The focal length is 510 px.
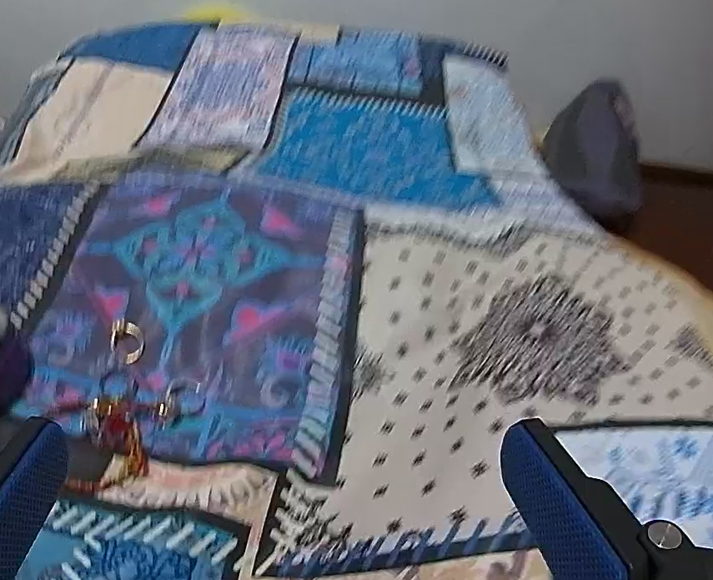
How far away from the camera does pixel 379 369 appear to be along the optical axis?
0.284 m

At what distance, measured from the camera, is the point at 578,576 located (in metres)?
0.077

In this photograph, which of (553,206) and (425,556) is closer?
(425,556)

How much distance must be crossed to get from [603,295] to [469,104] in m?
0.480

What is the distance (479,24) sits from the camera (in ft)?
4.433

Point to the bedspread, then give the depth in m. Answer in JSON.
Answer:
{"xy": [504, 330], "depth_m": 0.266}

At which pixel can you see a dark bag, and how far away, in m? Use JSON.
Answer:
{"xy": [596, 154], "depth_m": 1.320}

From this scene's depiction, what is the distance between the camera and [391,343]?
0.292 meters

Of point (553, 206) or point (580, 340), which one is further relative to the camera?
point (553, 206)

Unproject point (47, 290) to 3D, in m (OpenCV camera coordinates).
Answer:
(-0.207, 0.001, 0.302)

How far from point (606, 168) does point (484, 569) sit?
4.546 ft

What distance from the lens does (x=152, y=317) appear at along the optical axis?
0.290m

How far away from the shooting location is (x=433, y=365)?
0.928 feet

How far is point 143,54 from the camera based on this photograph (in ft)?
2.267

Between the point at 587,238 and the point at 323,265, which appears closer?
the point at 323,265

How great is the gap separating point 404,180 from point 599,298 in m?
0.308

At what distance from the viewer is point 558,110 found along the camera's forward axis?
1.521 m

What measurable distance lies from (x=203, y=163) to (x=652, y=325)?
39.7cm

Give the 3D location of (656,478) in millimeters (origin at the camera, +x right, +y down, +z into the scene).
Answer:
(122, 73, 170)
